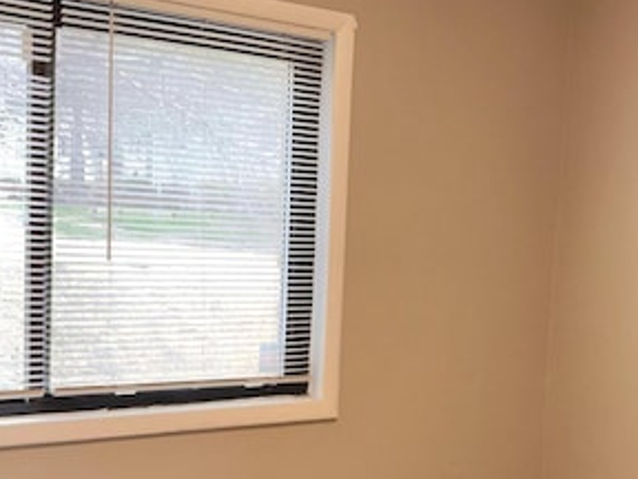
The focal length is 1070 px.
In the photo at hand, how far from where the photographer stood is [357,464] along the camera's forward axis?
3251 millimetres

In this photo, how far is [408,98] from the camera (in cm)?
330

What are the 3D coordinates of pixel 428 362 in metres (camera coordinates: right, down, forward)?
(0.35, 0.39, 3.39)

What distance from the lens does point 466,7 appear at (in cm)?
342

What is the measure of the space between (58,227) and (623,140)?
1.83 metres

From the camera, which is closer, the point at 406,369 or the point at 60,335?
the point at 60,335

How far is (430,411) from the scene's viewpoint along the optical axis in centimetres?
341

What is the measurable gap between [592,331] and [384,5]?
127 cm

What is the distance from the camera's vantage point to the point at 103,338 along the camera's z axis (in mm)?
2821

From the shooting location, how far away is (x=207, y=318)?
3004 millimetres

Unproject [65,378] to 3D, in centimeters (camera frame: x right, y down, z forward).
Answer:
(-65, 36, 276)

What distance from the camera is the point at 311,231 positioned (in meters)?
3.18

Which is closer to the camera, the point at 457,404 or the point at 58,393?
the point at 58,393

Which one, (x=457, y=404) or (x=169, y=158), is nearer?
(x=169, y=158)

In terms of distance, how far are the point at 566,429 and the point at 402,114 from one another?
1244 millimetres

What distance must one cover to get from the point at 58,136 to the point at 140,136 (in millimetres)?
217

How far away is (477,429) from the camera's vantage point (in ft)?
11.5

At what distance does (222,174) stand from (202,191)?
0.26 feet

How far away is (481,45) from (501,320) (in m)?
0.90

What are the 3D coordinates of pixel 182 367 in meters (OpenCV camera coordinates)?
(-0.37, 0.35, 2.97)

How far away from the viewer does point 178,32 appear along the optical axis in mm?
2907
